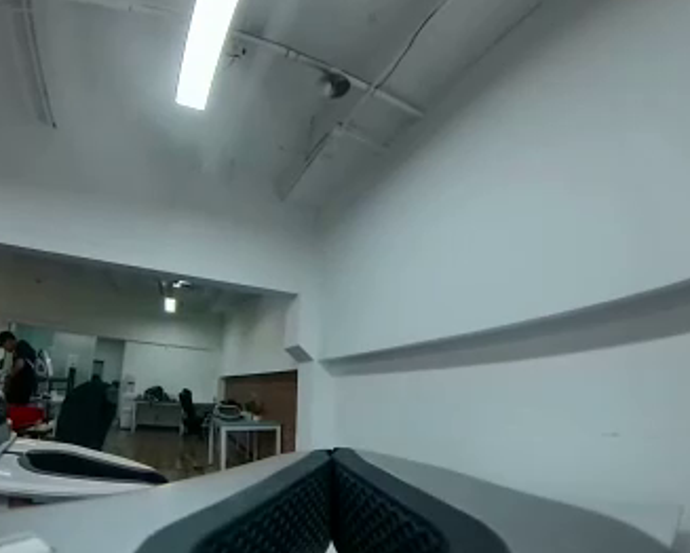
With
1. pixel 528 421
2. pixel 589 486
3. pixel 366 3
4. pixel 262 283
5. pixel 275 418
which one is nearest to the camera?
pixel 589 486

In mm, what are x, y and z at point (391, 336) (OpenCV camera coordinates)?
(311, 401, 2070)

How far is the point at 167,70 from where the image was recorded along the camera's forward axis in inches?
77.38

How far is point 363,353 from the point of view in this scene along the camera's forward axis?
7.602 ft

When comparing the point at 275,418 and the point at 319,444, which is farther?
the point at 275,418

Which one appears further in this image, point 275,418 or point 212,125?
point 275,418

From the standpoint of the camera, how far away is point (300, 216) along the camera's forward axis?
343.2 cm

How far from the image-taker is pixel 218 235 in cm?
288.1

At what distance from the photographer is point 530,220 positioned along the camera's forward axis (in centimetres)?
132.7

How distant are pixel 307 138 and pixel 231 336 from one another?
4.166 metres

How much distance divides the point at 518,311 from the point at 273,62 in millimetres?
2167

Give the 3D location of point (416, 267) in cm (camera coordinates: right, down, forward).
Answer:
(45.4, -6.2, 196.9)

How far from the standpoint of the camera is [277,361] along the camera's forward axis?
4008 mm

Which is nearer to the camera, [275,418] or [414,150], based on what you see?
[414,150]

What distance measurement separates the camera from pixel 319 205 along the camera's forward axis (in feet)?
11.524

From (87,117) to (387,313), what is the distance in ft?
10.294

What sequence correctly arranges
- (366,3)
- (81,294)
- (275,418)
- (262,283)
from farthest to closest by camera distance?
(81,294) > (275,418) > (262,283) > (366,3)

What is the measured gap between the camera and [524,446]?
125.8cm

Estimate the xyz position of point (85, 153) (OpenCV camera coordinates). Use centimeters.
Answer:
(-243.8, -118.9, 238.7)

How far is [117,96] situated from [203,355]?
4.768 m

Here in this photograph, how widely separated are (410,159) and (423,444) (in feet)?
6.437

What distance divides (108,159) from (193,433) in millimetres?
4965

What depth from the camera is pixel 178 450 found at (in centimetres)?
428.6
